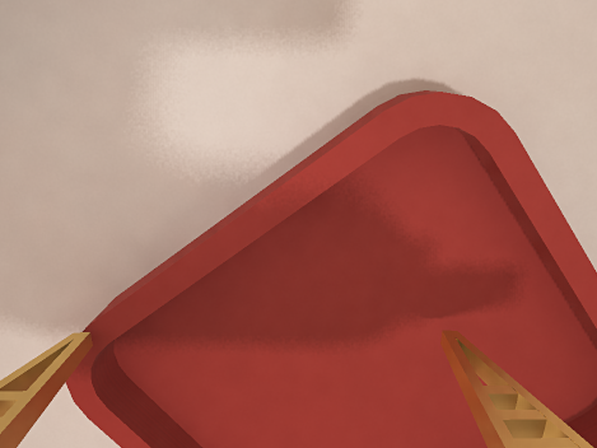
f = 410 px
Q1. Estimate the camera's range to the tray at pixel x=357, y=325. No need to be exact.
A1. 12 centimeters.

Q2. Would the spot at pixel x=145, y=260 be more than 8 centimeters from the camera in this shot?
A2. Yes.

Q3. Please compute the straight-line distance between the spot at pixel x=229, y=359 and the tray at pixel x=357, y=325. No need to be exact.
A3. 4 centimeters.

